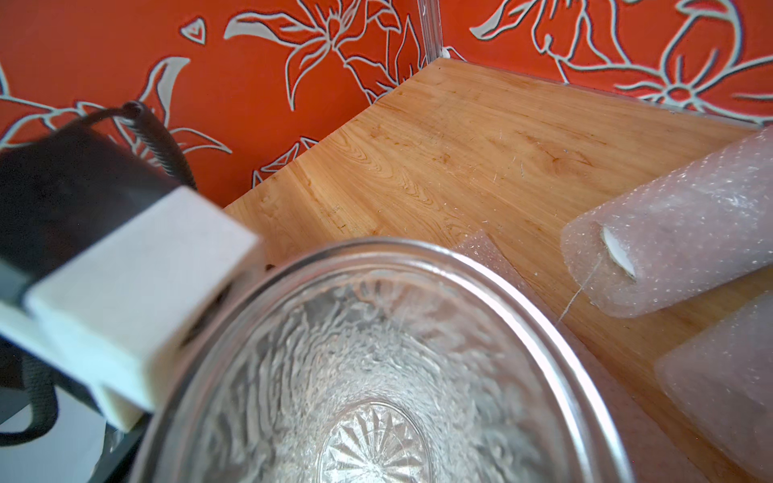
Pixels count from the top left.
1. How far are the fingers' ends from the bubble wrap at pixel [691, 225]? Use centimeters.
28 centimetres
